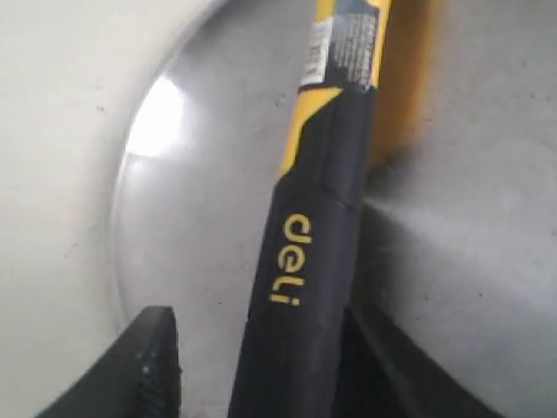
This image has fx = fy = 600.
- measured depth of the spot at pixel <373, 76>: 7.2 inches
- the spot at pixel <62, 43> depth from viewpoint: 12.3 inches
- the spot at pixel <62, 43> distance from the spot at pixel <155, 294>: 6.3 inches
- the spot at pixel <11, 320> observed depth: 11.0 inches
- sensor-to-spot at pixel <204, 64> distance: 9.4 inches
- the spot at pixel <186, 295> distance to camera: 8.9 inches
